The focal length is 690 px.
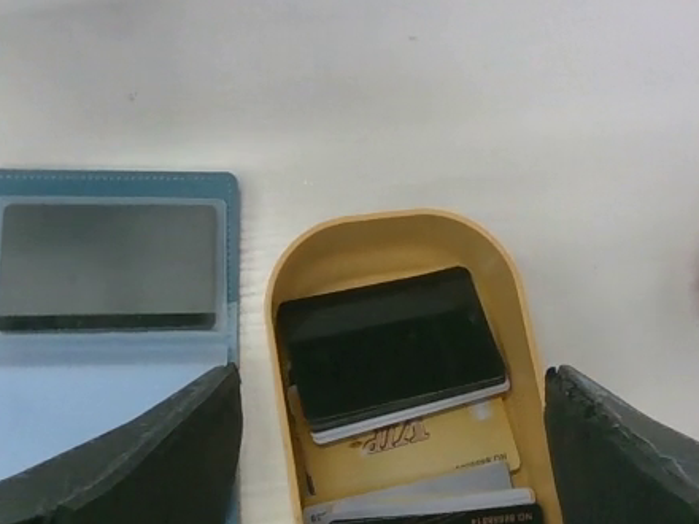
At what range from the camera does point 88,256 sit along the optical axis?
293mm

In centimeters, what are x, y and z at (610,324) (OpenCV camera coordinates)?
(12.3, 3.0, 31.4)

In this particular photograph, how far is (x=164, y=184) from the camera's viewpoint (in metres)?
0.307

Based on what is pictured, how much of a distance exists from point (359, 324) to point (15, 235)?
146 millimetres

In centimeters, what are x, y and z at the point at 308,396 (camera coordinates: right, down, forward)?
(-1.6, 5.3, 27.2)

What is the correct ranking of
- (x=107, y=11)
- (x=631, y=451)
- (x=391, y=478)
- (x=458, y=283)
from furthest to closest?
1. (x=107, y=11)
2. (x=458, y=283)
3. (x=391, y=478)
4. (x=631, y=451)

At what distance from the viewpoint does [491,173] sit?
1.091 feet

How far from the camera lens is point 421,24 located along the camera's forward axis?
13.98 inches

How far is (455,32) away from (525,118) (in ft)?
0.189

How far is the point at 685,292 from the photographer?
1.062 feet

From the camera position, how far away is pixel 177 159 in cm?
31.8

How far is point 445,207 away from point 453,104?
0.056 m

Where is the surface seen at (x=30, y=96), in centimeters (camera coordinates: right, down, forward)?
(-14.1, -7.4, 32.0)

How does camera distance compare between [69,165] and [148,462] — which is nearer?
[148,462]

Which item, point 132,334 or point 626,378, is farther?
point 626,378

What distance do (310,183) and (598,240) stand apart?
141 mm

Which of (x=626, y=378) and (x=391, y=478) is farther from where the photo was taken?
(x=626, y=378)

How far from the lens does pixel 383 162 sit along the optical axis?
328 millimetres

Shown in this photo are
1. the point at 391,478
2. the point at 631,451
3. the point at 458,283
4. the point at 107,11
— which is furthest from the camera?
the point at 107,11

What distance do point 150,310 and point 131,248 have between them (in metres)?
0.028

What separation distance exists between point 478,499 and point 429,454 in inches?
1.05

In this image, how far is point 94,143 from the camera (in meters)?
0.317

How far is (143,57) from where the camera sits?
0.332m
